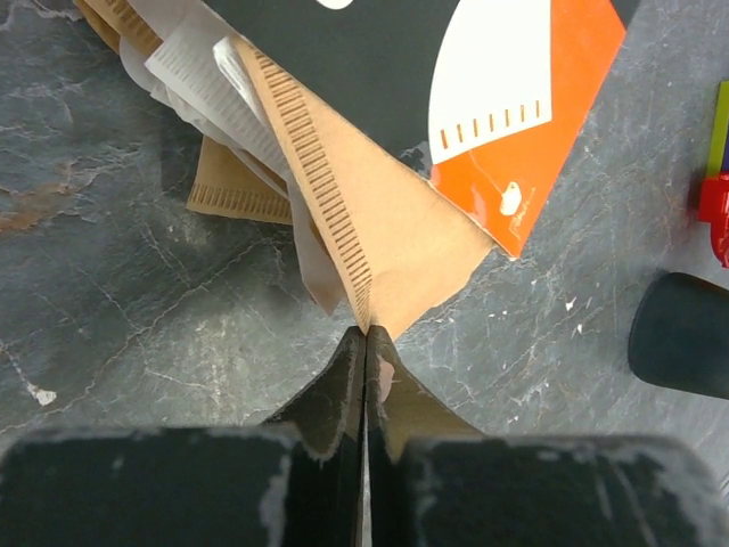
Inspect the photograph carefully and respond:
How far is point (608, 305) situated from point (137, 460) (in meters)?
0.347

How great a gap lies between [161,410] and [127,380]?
1.6 centimetres

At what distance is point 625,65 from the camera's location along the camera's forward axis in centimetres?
27.1

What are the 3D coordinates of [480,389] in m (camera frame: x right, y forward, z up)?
(0.061, 0.261, -0.061)

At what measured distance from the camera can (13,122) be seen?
0.385ft

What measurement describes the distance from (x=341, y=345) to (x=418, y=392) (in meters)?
0.036

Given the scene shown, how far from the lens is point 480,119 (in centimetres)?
13.5

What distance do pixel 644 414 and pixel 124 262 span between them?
1.426ft

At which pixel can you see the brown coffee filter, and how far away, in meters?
[383, 228], 0.126 meters

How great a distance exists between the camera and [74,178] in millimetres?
128

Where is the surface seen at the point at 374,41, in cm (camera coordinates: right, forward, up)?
(0.2, 10.7, 5.1)

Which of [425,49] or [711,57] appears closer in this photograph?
[425,49]

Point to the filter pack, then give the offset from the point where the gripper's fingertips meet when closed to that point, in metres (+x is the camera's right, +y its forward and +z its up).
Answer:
(519, 91), offset (0.044, -0.008, 0.071)

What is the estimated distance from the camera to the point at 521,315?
267 millimetres

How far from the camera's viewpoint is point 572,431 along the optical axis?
34.0cm

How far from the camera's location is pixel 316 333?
0.611 feet

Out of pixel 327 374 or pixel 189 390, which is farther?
pixel 189 390

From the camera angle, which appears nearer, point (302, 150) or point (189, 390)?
point (302, 150)

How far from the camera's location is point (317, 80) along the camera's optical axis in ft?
0.333
